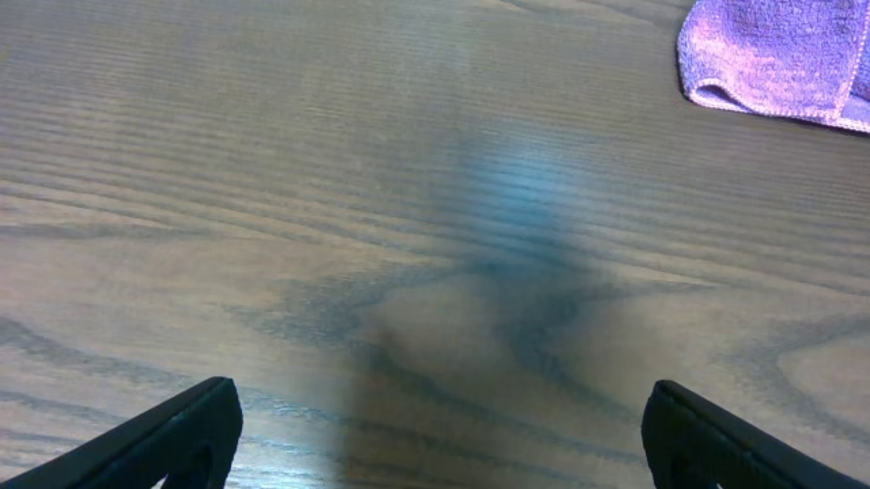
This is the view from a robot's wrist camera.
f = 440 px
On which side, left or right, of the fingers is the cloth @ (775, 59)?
Right.
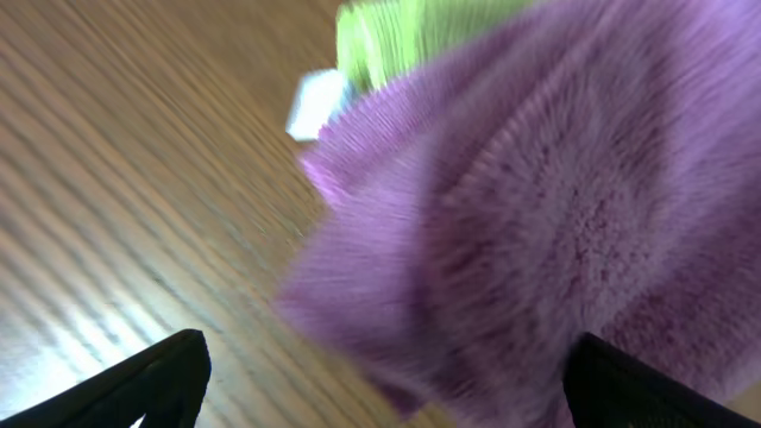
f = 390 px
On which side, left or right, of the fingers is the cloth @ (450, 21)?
Right.
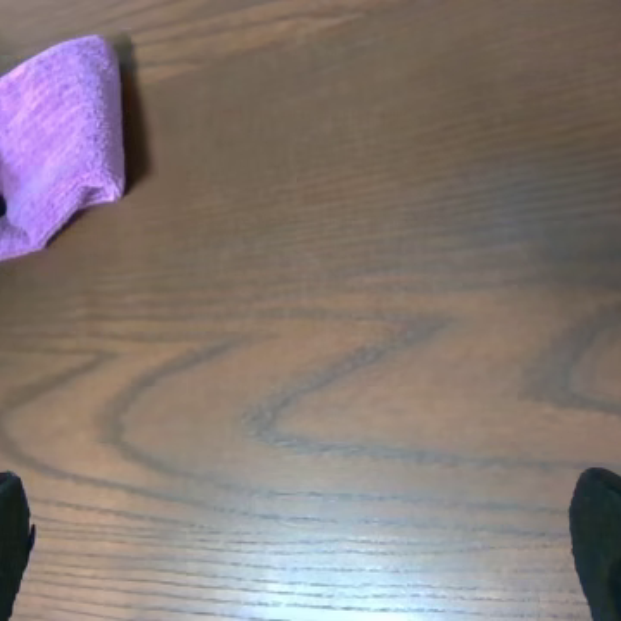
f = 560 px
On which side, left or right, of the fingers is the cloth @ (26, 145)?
Left.
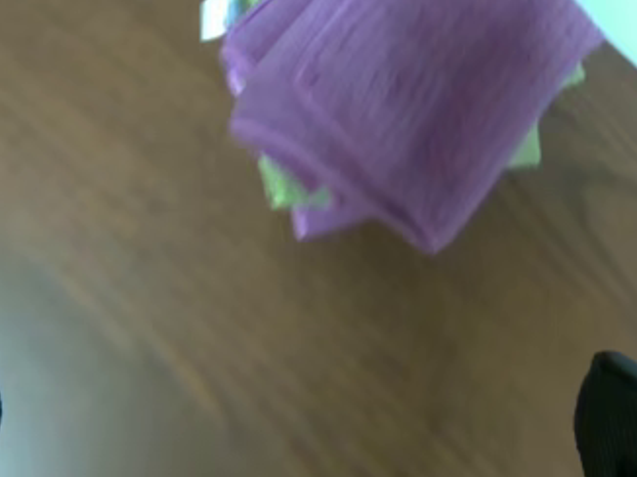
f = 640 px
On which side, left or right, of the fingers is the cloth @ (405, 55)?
Right.
